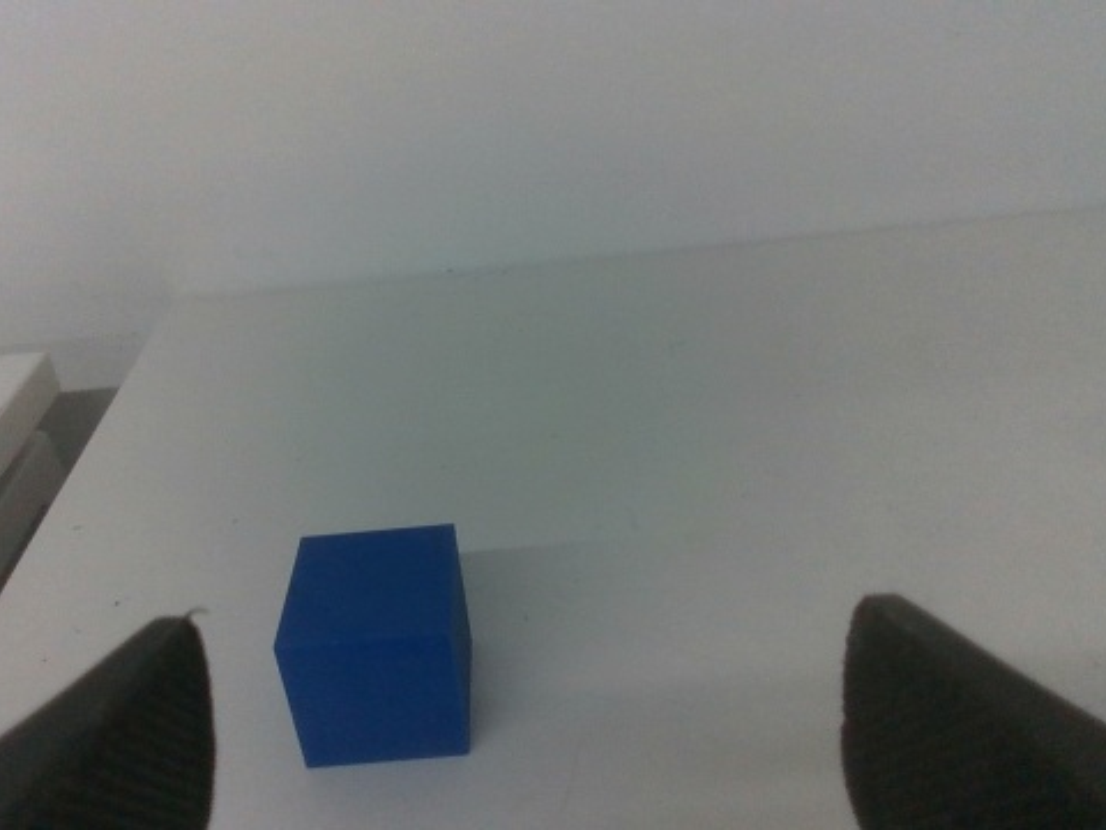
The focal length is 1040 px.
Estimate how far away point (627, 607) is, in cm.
36.4
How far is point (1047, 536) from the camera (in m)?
0.374
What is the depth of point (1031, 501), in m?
0.391
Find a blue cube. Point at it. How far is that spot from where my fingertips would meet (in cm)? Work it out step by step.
Where the fingertips would meet: at (527, 687), depth ≈ 11.9 cm
Blue cube: at (372, 646), depth ≈ 28.8 cm
Forward = object depth − fingertip depth = 28.8 − 11.9 = 16.9 cm
Right of the fingertips ≈ -3.7 cm
Down from the fingertips ≈ 3.3 cm
Distance = √(forward² + right² + down²) = √(16.9² + (-3.7)² + 3.3²) = 17.6 cm
